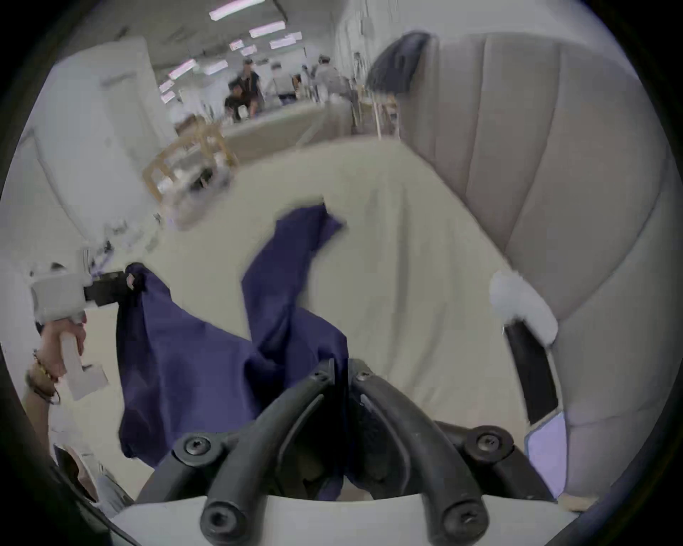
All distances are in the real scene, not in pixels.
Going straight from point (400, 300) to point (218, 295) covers 346 mm.
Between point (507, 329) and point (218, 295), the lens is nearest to point (507, 329).
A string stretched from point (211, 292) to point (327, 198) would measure 362 mm.
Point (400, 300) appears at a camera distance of 306 mm.
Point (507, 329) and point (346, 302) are 264 mm apart.
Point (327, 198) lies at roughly 504 mm from the camera.
